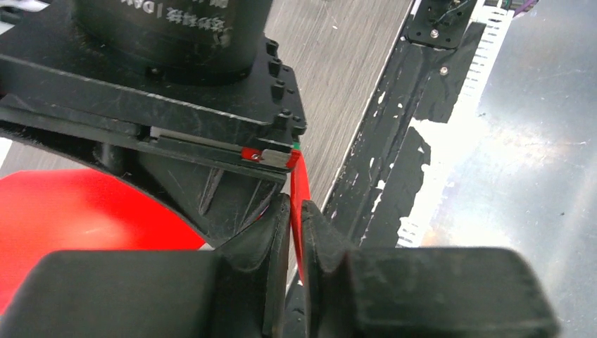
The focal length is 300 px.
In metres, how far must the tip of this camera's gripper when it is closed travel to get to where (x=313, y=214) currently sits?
0.030

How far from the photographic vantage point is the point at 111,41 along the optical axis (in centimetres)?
8.1

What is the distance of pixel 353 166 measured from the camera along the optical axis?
43.4cm

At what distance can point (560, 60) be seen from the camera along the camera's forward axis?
0.374 m

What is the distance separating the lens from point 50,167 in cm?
62.3

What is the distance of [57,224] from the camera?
0.153m

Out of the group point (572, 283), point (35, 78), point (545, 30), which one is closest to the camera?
point (35, 78)

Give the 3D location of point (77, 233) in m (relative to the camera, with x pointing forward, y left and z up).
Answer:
(0.154, 0.113, -0.033)

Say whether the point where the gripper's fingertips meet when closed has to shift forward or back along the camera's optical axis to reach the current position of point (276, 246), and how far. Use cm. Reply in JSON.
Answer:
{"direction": "back", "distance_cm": 5.3}

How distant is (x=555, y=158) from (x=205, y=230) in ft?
1.351

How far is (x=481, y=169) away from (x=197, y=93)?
394mm

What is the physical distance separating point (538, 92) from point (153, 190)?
17.75 inches

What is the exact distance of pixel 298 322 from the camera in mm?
416

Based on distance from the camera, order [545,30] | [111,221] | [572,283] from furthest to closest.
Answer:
[545,30], [572,283], [111,221]

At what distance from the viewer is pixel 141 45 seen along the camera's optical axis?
7.9 cm

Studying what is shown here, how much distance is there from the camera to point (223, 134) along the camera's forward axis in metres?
0.089

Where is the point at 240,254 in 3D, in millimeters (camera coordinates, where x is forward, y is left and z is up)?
(81, 16, -23)

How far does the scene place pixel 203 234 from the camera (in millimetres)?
149

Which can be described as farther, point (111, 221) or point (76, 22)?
point (111, 221)

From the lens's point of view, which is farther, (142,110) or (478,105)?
(478,105)

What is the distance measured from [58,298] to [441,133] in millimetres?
433

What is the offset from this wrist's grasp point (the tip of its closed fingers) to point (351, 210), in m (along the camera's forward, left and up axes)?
(0.275, -0.077, -0.038)

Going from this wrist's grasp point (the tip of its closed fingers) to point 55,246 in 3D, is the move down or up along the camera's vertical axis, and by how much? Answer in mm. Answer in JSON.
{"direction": "down", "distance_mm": 20}

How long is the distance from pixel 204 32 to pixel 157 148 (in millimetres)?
39

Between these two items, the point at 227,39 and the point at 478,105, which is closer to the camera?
the point at 227,39

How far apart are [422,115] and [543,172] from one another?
0.514ft

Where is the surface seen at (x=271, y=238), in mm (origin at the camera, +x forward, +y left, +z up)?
(95, 8, -21)
